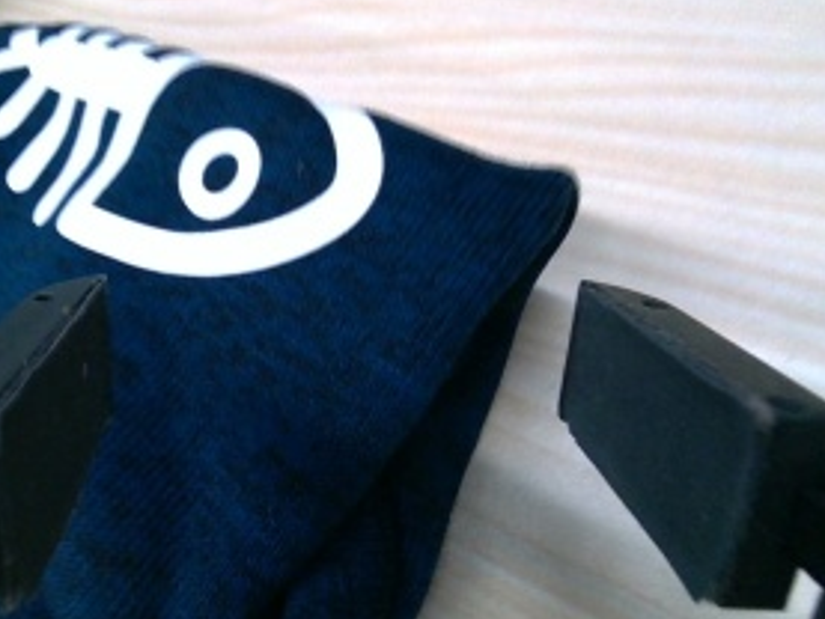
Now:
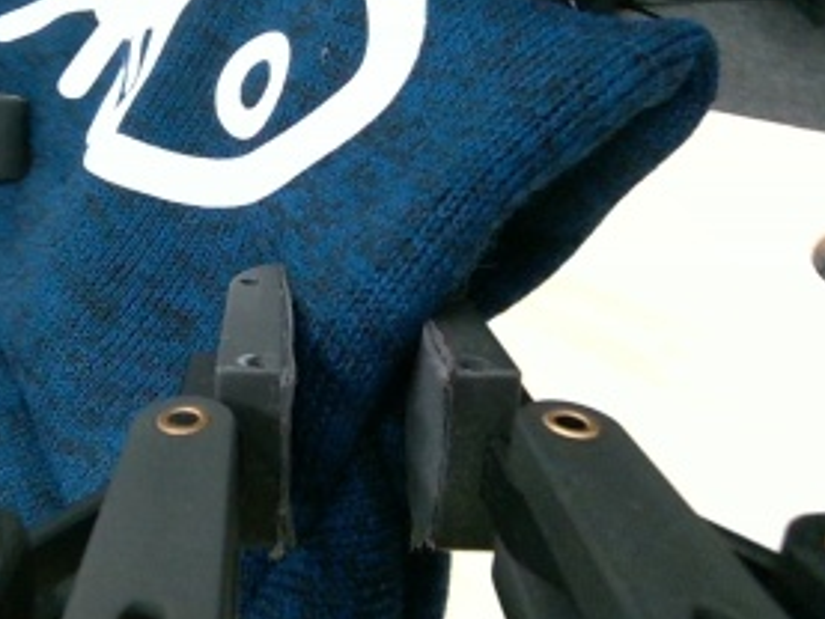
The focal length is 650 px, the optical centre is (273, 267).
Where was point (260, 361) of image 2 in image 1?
moved
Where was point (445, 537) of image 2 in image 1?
on the gripper
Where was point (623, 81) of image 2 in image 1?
moved
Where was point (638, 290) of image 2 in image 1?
out of view
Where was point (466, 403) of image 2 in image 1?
on the gripper
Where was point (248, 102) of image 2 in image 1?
moved
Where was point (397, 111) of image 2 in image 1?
moved
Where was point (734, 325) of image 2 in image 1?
out of view
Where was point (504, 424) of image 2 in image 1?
on the gripper
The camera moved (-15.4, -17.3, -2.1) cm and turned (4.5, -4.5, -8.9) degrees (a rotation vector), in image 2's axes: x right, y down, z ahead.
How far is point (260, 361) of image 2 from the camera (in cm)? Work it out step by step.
Same point in image 1: it moved, so can't triangulate
Depth by eye ≈ 7.3 cm
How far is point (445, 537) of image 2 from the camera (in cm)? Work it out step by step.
Same point in image 1: it moves with the camera, so can't triangulate
Depth by eye ≈ 7.6 cm
